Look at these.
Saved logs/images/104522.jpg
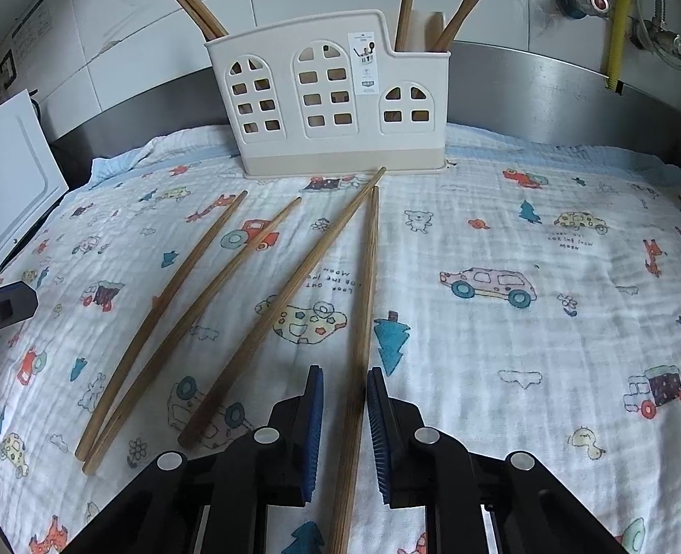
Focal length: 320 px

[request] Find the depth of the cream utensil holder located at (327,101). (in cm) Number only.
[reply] 22.1
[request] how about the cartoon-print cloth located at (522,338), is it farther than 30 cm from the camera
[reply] No
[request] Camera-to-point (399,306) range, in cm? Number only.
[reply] 15.8
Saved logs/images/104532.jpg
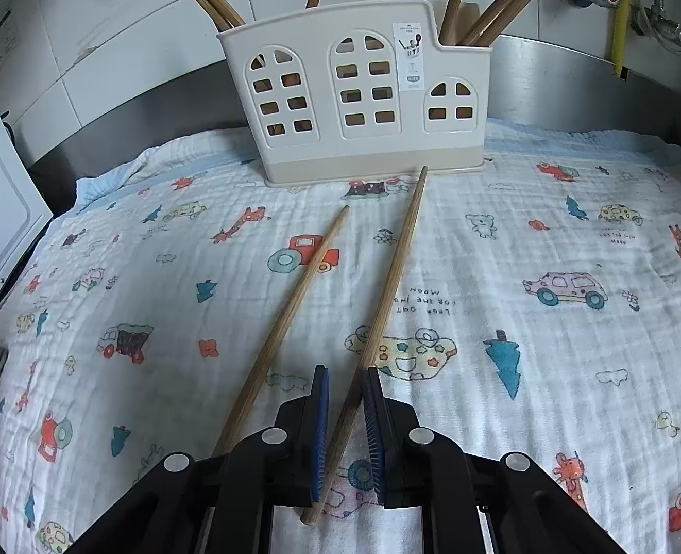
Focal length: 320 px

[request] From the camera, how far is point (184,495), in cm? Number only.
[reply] 5.3
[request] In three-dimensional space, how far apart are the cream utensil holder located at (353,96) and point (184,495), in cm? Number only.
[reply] 23.3
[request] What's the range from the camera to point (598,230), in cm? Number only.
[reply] 17.2
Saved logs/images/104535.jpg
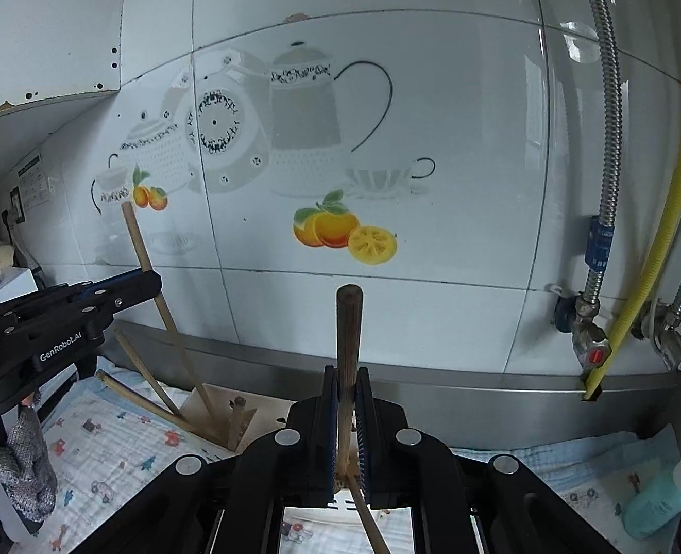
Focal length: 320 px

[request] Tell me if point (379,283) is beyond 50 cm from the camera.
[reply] No
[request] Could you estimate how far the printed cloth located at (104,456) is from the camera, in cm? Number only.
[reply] 32.1
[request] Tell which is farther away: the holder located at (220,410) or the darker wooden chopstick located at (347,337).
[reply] holder
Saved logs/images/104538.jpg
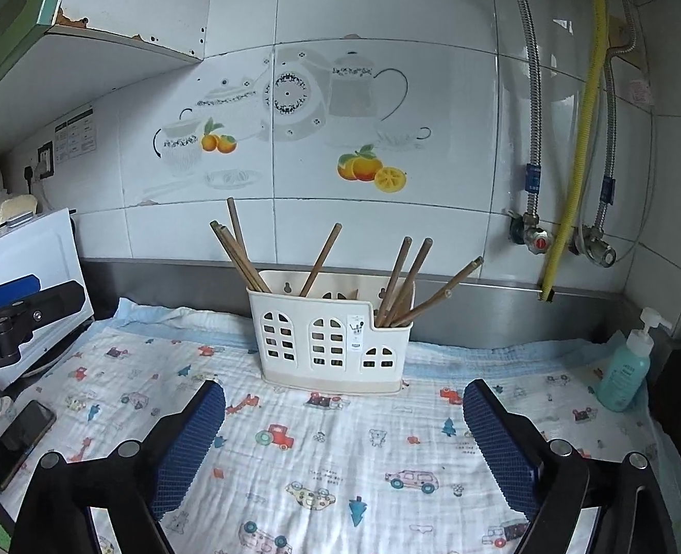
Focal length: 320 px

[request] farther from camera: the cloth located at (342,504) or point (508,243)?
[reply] point (508,243)
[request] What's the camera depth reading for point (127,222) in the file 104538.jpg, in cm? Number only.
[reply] 52.6
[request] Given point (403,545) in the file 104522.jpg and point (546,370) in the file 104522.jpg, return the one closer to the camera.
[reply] point (403,545) in the file 104522.jpg
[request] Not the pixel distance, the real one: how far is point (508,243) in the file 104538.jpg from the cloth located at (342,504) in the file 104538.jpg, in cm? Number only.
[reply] 42.4
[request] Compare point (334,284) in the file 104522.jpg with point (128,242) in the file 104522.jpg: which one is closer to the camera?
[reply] point (334,284) in the file 104522.jpg
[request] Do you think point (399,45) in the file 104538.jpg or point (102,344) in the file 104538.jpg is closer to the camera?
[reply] point (399,45) in the file 104538.jpg
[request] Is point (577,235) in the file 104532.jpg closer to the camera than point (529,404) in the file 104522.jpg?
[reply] No
